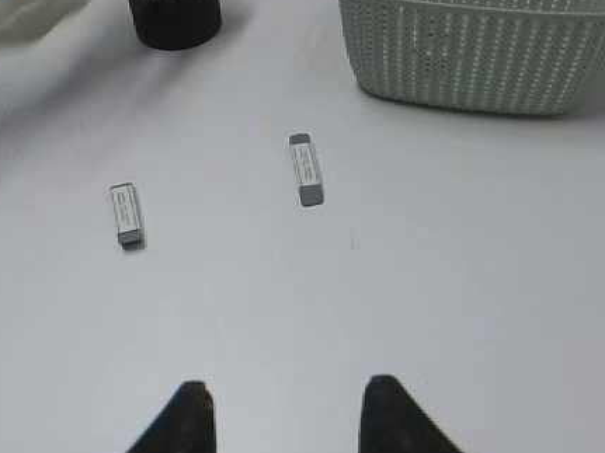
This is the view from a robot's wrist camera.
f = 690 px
Prompt: Cropping away the half of the image with the basket at pixel (504,46), which half would be kept, left or right?
Response: left

Prompt: On which side should I place a label so it stays clear of the basket at pixel (504,46), left or right?
Response: left

